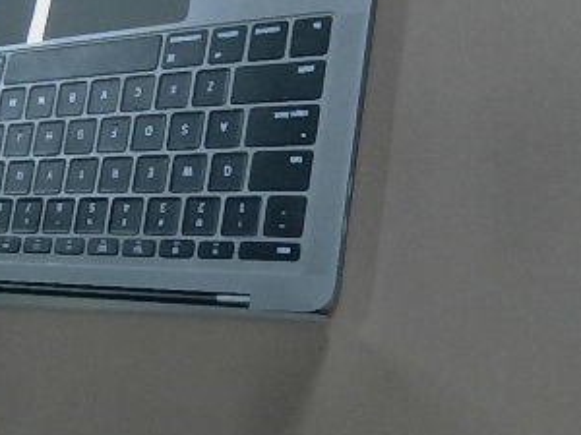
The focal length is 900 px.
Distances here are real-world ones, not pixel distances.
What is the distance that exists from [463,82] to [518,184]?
0.149 feet

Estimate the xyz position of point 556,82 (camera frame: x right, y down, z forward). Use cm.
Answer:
(9.1, -4.6, 31.7)

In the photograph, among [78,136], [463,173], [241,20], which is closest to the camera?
[463,173]

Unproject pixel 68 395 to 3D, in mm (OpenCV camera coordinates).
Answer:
(-95, 76, 376)

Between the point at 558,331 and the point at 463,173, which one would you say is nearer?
the point at 558,331

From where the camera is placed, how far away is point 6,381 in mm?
394

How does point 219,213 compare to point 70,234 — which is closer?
point 219,213

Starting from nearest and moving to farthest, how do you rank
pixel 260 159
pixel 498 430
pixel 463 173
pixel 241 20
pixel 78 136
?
1. pixel 498 430
2. pixel 463 173
3. pixel 260 159
4. pixel 241 20
5. pixel 78 136

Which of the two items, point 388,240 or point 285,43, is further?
point 285,43

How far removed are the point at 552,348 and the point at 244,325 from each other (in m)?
0.115

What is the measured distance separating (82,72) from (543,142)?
0.211 meters

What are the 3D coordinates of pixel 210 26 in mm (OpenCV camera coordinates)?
(-34, -82, 384)

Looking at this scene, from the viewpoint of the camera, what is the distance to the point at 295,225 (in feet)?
1.107

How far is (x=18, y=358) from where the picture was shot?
0.394 meters

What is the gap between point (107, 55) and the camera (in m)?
0.407

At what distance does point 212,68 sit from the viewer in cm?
37.7

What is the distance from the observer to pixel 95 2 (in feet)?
1.380

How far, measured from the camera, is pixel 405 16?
1.152 feet

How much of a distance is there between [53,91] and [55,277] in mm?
91

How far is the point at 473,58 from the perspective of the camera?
334 mm

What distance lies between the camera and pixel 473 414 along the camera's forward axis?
0.975ft

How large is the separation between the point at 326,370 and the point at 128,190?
4.70 inches

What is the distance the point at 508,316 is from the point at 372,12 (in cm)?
13.0
